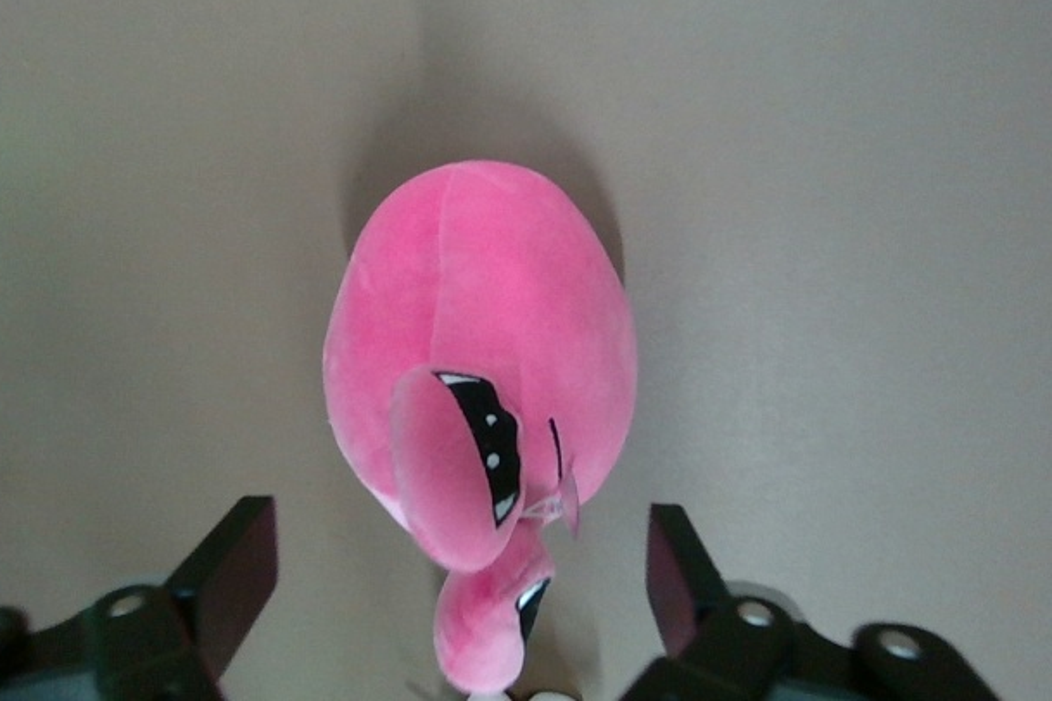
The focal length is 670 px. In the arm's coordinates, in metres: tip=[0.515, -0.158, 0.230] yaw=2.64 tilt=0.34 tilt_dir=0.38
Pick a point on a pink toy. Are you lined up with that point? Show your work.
Pink toy: pixel (482, 351)
Spot straight below the gripper: (490, 477)
Offset right in the picture ≈ -0.011 m
Offset up in the picture ≈ 0.022 m
Picture right, in the arm's axes = (cos(yaw), sin(yaw)) = (cos(2.64), sin(2.64)) = (-0.877, 0.481)
Picture up, in the arm's axes = (-sin(yaw), cos(yaw)) = (-0.481, -0.877)
Move = offset right · picture right + offset up · picture up = -0.011 · (-0.877, 0.481) + 0.022 · (-0.481, -0.877) = (-0.001, -0.025) m
New position = tip + move = (0.515, -0.158) + (-0.001, -0.025) = (0.514, -0.183) m
Distance to move = √((-0.001)² + (-0.025)²) = 0.025 m
Lined up (within 0.02 m)? 0.025 ≥ 0.02, so no
